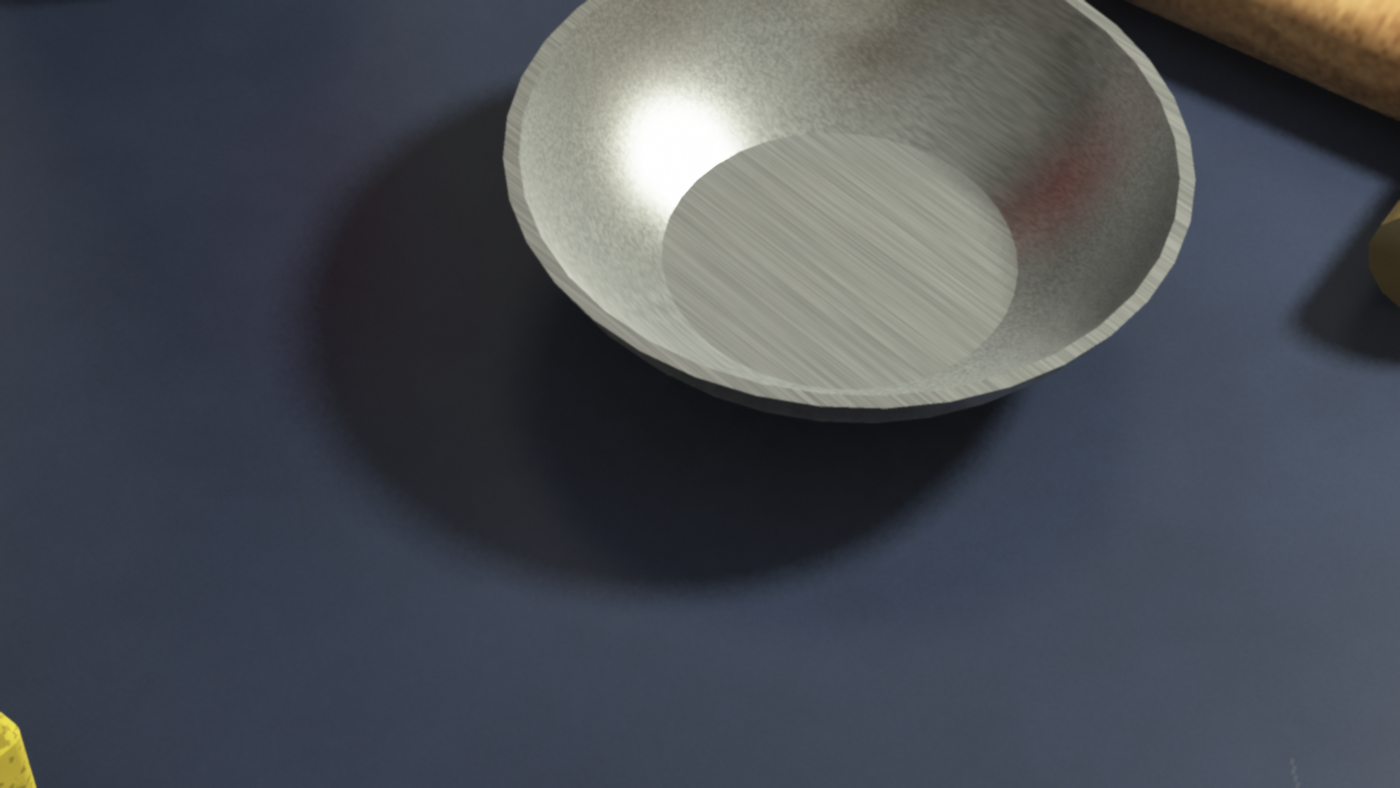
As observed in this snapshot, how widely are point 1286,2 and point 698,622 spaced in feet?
0.641

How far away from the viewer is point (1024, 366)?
1.702 ft

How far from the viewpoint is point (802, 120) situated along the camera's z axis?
580 mm

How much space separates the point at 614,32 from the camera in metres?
0.563

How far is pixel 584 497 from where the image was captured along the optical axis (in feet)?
1.700

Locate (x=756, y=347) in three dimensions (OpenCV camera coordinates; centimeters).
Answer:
(1.1, -0.9, 53.9)

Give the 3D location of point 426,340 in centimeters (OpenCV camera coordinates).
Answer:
(-5.4, -1.1, 54.4)

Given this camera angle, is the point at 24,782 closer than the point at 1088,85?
Yes

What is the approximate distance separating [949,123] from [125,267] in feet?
0.568

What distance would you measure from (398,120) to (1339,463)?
0.209 meters

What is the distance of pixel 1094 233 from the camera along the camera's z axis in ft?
1.794

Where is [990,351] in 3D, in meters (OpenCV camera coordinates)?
(0.057, -0.008, 0.536)

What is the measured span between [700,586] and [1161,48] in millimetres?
182

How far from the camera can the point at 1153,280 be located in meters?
0.511

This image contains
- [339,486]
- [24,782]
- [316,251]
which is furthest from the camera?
[316,251]

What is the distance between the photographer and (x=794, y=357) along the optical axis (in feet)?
1.763

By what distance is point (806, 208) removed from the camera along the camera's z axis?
56.5 centimetres

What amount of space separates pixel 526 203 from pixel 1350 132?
18.7cm

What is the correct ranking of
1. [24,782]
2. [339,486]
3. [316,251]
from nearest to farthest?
1. [24,782]
2. [339,486]
3. [316,251]

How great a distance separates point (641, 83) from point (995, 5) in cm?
7.6

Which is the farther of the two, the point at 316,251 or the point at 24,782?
the point at 316,251

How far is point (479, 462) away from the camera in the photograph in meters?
0.523
